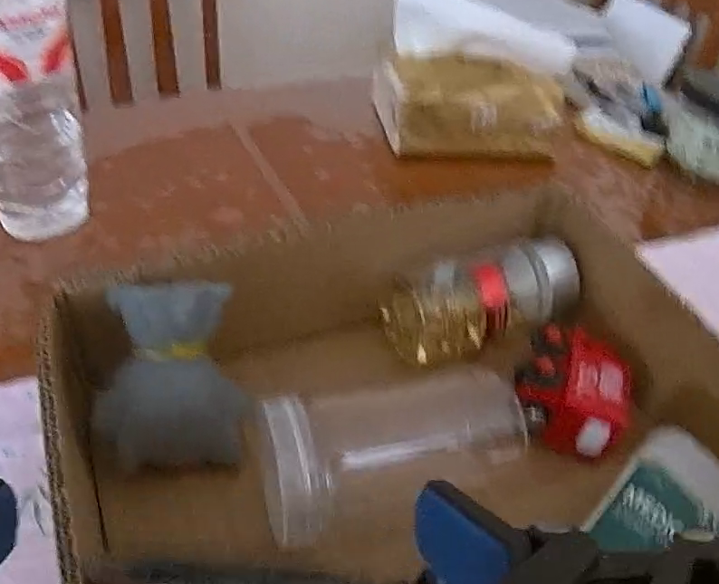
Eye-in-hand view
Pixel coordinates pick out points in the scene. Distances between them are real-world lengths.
Point (132, 176) is how far from point (371, 505)? Reply in plain English.
Answer: A string stretched from point (371, 505) to point (132, 176) would measure 11.9 inches.
Say the depth of point (171, 462). Reply in plain English.
Answer: The camera depth at point (171, 462) is 9.5 inches.
Verify: point (80, 510) has smaller depth from the camera than point (570, 123). (yes/no)
Answer: yes
Camera distance of point (132, 176)? Reply in plain English.
Answer: The camera is separated from point (132, 176) by 17.5 inches.
Let me know the depth of point (371, 505). Reply in plain English.
Answer: The z-distance from the camera to point (371, 505) is 9.7 inches.
In this image, is point (160, 191) over 10 inches away from the camera? (yes/no)
Answer: yes
Find the distance between point (171, 462) and point (408, 436). Reply in plain English.
Answer: Measured in 3D, the distance from point (171, 462) to point (408, 436) is 3.5 inches.
What's the distance to point (408, 436) from the camera position? Reply in plain English.
Answer: The depth of point (408, 436) is 9.0 inches.
